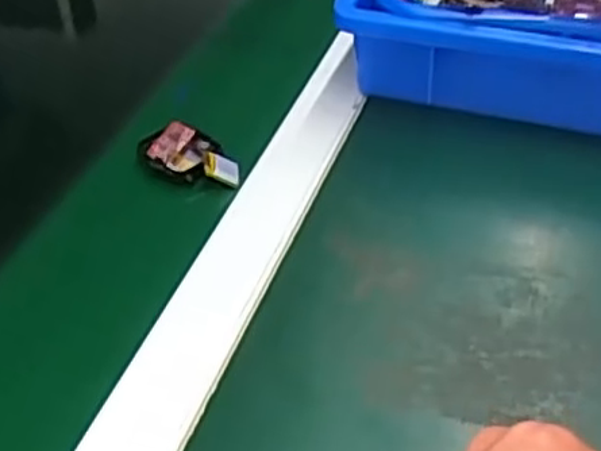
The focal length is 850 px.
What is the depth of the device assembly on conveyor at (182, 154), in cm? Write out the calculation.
Endpoints: (142, 140), (239, 184)
Actual size ≈ 6.2 cm
Apparent size = √((239 - 142)² + (184 - 140)²) = 107 px
Distance from the camera = focal length · actual size / apparent size = 850 · 6.2 / 107 = 49.3 cm
